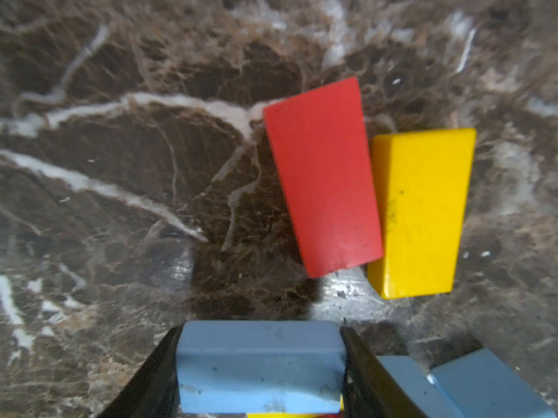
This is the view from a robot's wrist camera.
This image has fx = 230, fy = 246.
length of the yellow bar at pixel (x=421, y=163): 0.059 m
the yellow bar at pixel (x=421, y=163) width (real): 0.031 m
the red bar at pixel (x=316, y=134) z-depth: 0.073 m
